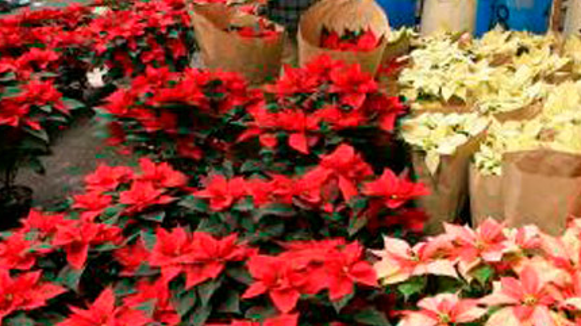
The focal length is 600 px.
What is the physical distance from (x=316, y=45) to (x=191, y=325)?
1.72m

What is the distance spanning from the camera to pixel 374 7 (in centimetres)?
307

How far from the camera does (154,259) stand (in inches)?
71.9

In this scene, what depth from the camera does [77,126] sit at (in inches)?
196

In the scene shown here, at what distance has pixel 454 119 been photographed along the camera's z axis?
2445mm

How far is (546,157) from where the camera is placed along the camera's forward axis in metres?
1.85

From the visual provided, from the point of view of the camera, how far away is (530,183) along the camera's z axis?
192cm

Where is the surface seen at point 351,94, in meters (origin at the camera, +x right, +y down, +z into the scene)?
(0.25, -0.29, 2.48)

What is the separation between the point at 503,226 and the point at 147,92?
1.72 metres

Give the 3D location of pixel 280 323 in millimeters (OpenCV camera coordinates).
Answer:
(-28, 416, 1574)

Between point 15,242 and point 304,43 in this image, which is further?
point 304,43

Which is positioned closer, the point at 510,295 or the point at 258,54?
the point at 510,295

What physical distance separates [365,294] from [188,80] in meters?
1.35

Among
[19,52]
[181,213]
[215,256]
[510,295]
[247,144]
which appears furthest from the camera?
[19,52]

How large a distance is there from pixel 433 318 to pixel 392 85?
1.74 metres

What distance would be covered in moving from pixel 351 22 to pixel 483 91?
0.77 metres

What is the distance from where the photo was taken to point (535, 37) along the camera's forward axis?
331 cm

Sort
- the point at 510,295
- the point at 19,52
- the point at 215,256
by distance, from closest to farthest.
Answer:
the point at 510,295
the point at 215,256
the point at 19,52

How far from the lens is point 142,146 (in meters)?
3.05

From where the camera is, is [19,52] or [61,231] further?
[19,52]

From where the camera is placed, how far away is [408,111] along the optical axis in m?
2.74

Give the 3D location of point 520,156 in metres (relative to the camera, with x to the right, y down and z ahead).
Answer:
(0.72, -0.02, 1.89)

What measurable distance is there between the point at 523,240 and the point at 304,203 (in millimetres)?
706
